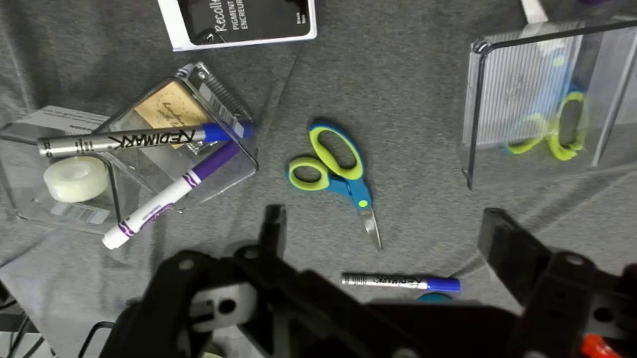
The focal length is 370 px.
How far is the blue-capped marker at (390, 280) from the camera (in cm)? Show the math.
Physical size ≈ 16.9 cm
Endpoints: (341, 276), (460, 286)
Size in pixels = sqrt((460 - 341)^2 + (286 - 276)^2) = 119 px
Distance = focal length * physical size / size in pixels = 370 * 16.9 / 119 = 52.5 cm
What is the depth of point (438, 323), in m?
0.089
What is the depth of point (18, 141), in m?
0.349
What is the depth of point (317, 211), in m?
0.445
